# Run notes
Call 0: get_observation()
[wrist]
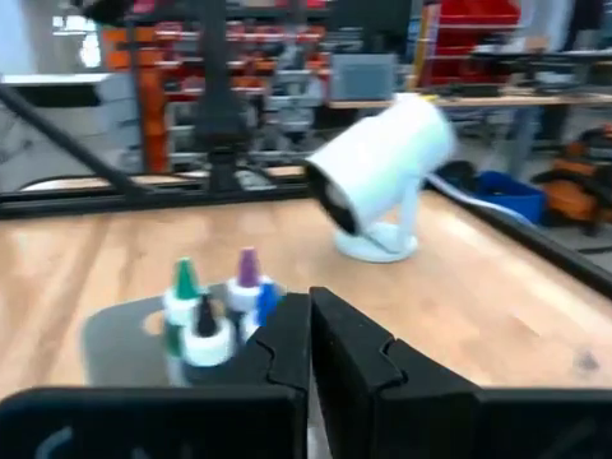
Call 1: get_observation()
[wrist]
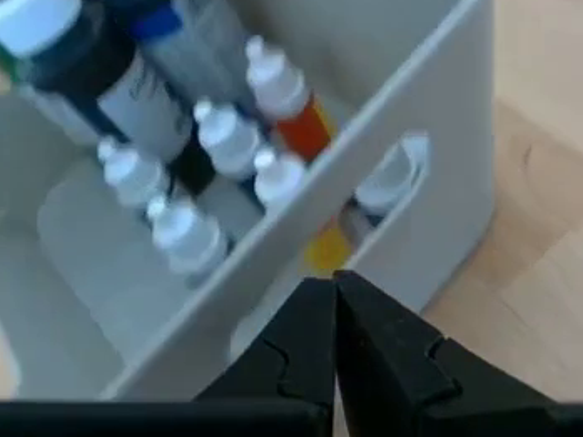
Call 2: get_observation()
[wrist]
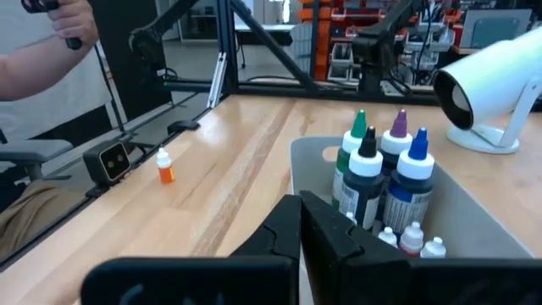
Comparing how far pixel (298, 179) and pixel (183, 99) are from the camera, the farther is pixel (183, 99).
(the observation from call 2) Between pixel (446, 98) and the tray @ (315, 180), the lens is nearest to the tray @ (315, 180).
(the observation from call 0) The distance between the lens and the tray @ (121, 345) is 0.3 m.
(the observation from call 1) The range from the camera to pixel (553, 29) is 0.2 m.
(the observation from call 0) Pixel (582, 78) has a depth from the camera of 3.4 m.
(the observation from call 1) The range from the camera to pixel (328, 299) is 0.1 m.
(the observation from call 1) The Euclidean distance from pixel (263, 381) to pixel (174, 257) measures 0.1 m.
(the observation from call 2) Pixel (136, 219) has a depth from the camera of 0.3 m.
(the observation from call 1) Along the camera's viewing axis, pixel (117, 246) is 0.2 m out.
